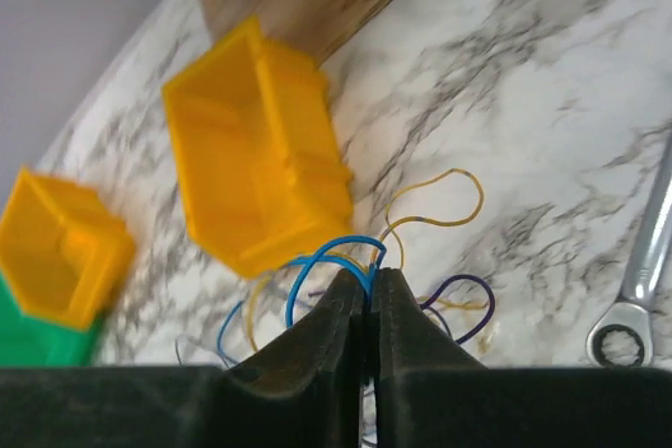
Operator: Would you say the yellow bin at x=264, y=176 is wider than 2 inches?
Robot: yes
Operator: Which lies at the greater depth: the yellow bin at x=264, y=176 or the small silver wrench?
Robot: I'd go with the yellow bin.
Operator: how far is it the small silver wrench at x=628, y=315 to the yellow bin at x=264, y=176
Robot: Roughly 12.9 inches.
